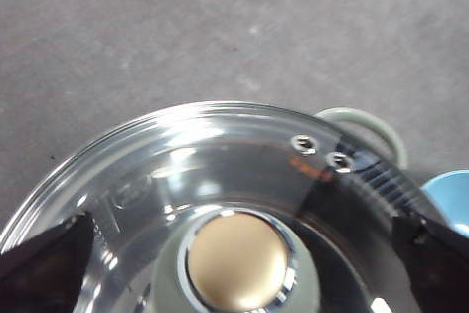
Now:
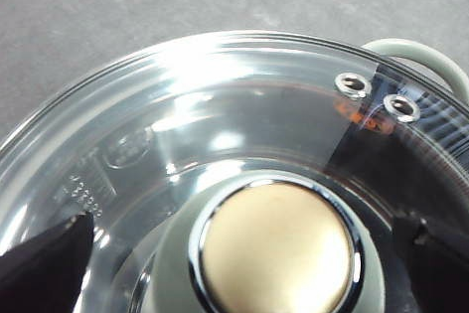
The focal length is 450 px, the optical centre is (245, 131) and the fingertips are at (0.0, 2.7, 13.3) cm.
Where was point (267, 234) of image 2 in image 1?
[232, 247]
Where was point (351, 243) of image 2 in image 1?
[288, 254]
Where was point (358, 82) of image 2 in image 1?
[309, 142]
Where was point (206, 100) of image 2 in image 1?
[194, 154]
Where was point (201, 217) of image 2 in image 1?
[187, 235]
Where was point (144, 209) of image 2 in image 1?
[142, 243]
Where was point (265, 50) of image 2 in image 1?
[240, 115]
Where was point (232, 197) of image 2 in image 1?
[208, 222]
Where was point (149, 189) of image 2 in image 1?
[148, 225]
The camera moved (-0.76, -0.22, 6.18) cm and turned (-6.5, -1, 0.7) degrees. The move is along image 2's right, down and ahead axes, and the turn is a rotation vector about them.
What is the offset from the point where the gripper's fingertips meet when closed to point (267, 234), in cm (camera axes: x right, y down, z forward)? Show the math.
Same point in image 1: (232, 247)
Lens distortion: small
With the camera's turn undone = (232, 247) rotated by (6.5, 1, -0.7) degrees = (241, 194)
Parallax in y = 194 − 234 = -40 px
Pixels from centre = 194 − 131 = 63 px
Depth = (focal length × move down − pixels from centre × move ahead) / parallax = (450 × (-0.22) − 63 × 6.18) / (-40) = (-99 − 389.34) / (-40) = -488.34 / (-40) = 12.2 cm
Right of the camera = (x − centre x) × depth / focal length = (267 − 245) × 12.2 / 450 = 0.6 cm
Down from the camera = (y − centre y) × depth / focal length = (234 − 131) × 12.2 / 450 = 2.8 cm
Offset = (right, down, depth) − fingertips = (0.6, 2.8, 12.2) − (0.0, 2.7, 13.3) = (0.6, 0.1, -1.1) cm
Is that point where the fingertips would close? yes
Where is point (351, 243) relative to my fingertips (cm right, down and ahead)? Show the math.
Same point in image 1: (288, 254)
Lens distortion: small
With the camera's turn undone = (288, 254) rotated by (6.5, 1, -0.7) degrees = (296, 200)
Parallax in x = 296 − 351 = -55 px
Pixels from centre = 296 − 245 = 51 px
Depth = (focal length × move right − pixels from centre × move ahead) / parallax = (450 × (-0.76) − 51 × 6.18) / (-55) = (-342 − 315.18) / (-55) = -657.18 / (-55) = 11.9 cm
Right of the camera = (x − centre x) × depth / focal length = (351 − 245) × 11.9 / 450 = 2.8 cm
Down from the camera = (y − centre y) × depth / focal length = (243 − 131) × 11.9 / 450 = 3.0 cm
Offset = (right, down, depth) − fingertips = (2.8, 3.0, 11.9) − (0.0, 2.7, 13.3) = (2.8, 0.3, -1.4) cm
Is that point where the fingertips would close? maybe
